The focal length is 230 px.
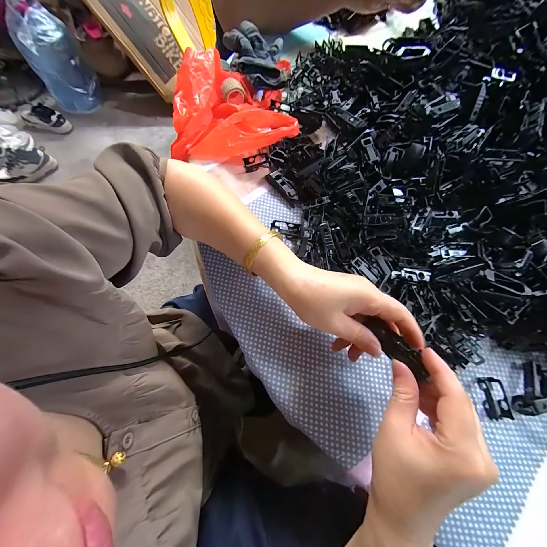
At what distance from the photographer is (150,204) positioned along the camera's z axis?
23.6 centimetres

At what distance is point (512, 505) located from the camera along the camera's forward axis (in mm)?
216

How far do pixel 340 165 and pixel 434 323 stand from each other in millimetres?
226

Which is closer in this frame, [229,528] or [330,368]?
[330,368]

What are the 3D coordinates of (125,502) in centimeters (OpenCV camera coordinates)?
(-12.4, 19.2, 19.4)

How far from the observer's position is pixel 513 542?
0.205 meters

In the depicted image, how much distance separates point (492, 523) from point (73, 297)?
16.03 inches

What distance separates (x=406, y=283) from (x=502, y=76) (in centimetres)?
31.2

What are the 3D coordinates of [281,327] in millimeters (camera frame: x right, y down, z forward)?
(9, 62, 266)

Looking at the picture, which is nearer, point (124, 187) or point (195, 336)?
point (124, 187)

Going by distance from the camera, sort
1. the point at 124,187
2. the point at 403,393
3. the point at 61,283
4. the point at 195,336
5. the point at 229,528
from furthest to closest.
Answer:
1. the point at 195,336
2. the point at 229,528
3. the point at 124,187
4. the point at 403,393
5. the point at 61,283

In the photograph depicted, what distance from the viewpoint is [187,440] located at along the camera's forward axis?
25.9cm

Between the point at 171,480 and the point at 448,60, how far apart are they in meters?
0.631

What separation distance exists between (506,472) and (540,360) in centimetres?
13.0

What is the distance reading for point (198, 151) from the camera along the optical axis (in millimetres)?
350

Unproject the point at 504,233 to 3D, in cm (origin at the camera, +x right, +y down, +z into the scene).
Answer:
(27.4, -4.8, 27.4)

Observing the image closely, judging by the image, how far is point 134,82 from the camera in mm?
1674

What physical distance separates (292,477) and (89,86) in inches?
91.18

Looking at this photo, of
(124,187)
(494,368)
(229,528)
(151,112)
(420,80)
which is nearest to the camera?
(124,187)

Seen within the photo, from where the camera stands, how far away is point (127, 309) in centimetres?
22.0

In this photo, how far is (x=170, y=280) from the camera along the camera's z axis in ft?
3.662

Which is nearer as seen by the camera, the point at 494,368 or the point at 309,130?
the point at 494,368

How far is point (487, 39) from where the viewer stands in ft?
1.110
